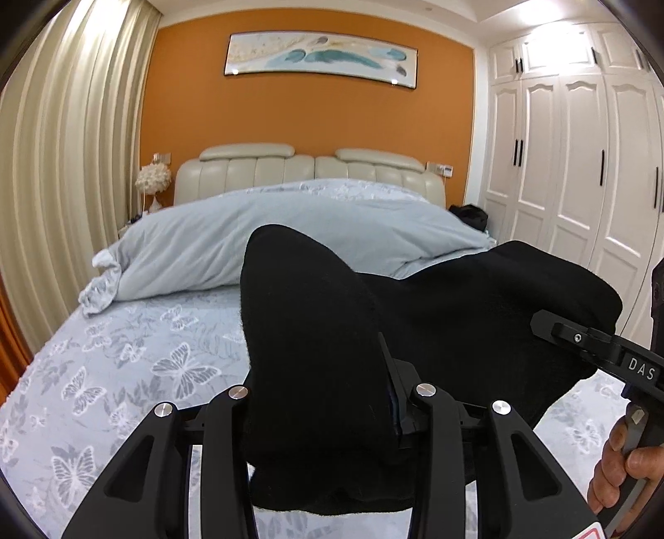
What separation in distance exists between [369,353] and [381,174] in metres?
1.66

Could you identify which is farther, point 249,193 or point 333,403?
point 249,193

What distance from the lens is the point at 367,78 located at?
4.831 ft

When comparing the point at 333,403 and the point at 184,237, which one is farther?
the point at 184,237

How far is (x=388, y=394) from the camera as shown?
0.08 meters

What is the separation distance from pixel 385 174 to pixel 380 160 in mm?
121

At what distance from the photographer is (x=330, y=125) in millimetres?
1591

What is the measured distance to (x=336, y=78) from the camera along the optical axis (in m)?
1.45

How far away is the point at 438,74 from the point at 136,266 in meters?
2.36

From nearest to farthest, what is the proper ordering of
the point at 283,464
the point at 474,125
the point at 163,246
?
the point at 283,464 < the point at 163,246 < the point at 474,125

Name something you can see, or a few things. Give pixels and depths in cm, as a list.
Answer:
- bunched grey duvet (224, 236): 65.4 cm
- bed (137, 365): 41.1 cm
- lamp (154, 183): 141.9 cm
- black pants (316, 332): 9.0 cm
- cream headboard (307, 170): 152.3 cm

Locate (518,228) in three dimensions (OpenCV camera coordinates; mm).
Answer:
(1397, -381, 1558)

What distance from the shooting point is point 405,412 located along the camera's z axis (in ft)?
0.23

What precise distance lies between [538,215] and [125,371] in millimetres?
2192

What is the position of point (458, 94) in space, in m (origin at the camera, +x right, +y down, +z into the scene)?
(1.058, -1.555, 1.566)

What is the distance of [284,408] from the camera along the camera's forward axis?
7.2 cm

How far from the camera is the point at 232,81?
1359 mm

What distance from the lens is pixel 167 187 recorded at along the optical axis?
1568mm
